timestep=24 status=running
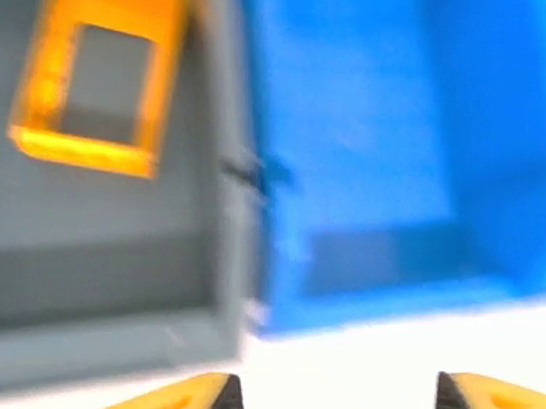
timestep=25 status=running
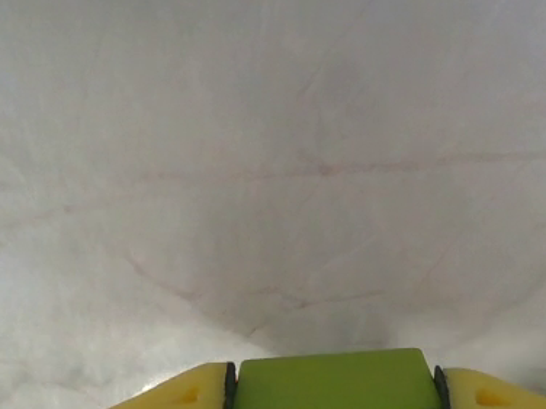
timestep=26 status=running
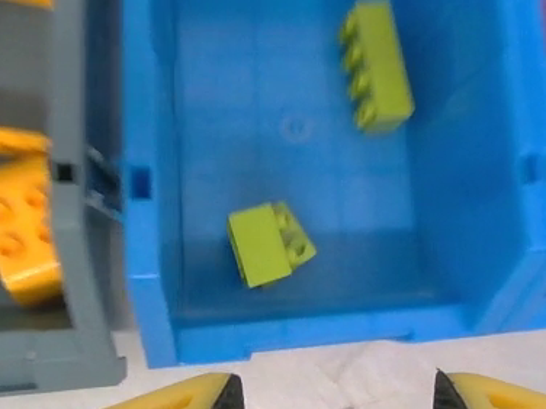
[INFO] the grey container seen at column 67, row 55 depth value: 18.9 centimetres
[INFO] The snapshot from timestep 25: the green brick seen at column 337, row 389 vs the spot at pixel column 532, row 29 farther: the spot at pixel column 532, row 29
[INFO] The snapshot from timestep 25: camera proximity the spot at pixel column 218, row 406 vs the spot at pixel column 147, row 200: the spot at pixel column 218, row 406
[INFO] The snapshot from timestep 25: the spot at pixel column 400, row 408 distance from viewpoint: 7.7 centimetres
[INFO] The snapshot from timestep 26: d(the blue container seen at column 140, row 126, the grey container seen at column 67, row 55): 3.2 centimetres
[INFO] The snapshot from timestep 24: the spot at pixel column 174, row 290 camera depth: 31.7 centimetres
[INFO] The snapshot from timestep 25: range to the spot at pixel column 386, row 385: 8.2 centimetres
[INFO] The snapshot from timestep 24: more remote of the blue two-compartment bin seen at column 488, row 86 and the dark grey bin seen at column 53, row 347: the blue two-compartment bin
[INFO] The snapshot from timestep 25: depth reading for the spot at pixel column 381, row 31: 11.2 centimetres
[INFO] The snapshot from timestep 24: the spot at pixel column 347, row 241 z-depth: 33.9 centimetres
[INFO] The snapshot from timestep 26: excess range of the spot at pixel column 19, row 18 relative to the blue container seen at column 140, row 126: 10.9 centimetres
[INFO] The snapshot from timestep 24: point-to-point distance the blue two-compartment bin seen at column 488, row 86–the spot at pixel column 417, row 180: 7.4 centimetres
